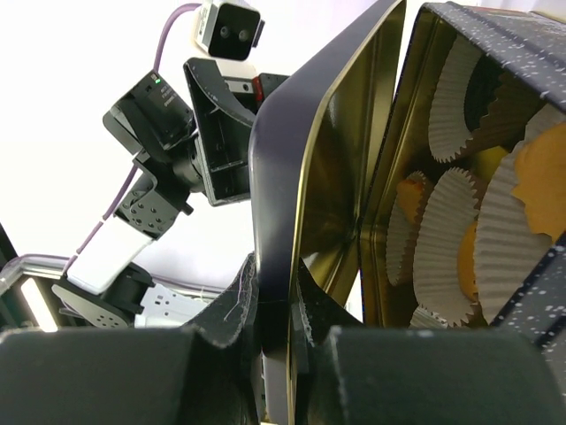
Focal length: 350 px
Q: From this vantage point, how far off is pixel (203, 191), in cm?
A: approx. 35.6 cm
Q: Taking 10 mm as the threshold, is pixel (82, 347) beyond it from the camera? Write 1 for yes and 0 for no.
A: 1
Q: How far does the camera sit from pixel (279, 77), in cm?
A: approx. 30.0 cm
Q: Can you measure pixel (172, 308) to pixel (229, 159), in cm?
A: approx. 38.2 cm
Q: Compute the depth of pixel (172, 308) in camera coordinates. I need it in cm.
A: approx. 54.4 cm
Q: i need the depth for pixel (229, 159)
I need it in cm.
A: approx. 23.9 cm
